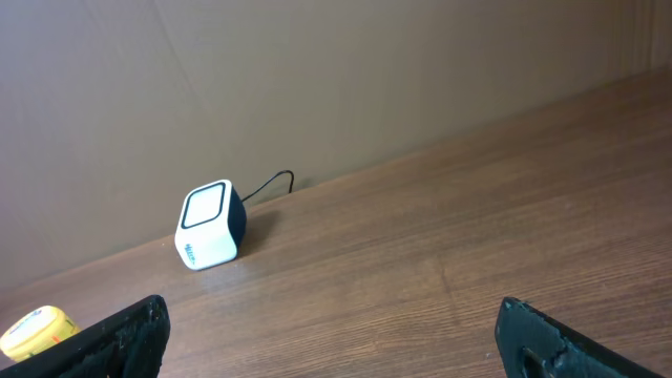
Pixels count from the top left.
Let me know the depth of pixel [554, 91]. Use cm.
Depth: 58 cm.
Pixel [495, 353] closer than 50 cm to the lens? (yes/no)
yes
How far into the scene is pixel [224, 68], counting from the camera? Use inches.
Looks like 22 in.
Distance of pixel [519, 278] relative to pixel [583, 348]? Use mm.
Best guess: 268 mm.
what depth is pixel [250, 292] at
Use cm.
Looks like 42 cm.
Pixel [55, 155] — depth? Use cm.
Close to 64 cm.
